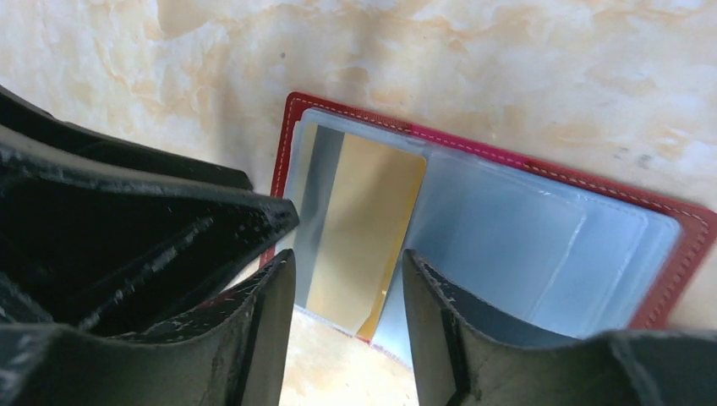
the red cover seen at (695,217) left or right of hand ... Right.
the red cover depth from viewpoint ... 11 cm.
